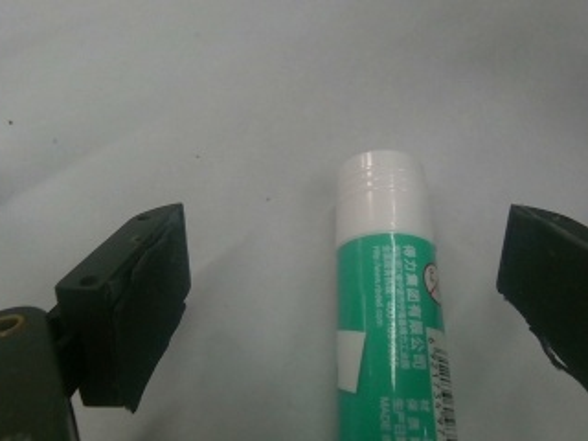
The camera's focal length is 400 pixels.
pixel [408, 294] range from camera (millimeters): 88
spatial distance pixel [519, 340] to the green glue stick @ [386, 322] (millimeters): 52
the green glue stick @ [386, 322] camera distance (millimeters): 86
estimated depth of pixel [149, 70] (millimeters): 152
pixel [217, 390] compared to pixel [546, 271], nearer: pixel [546, 271]
Distance (pixel [526, 217], pixel [408, 294]) (millimeters): 30
Euclidean pixel [546, 271]–pixel [217, 390] (millimeters): 80
closest to lens, pixel [519, 340] or pixel [526, 217]: pixel [526, 217]
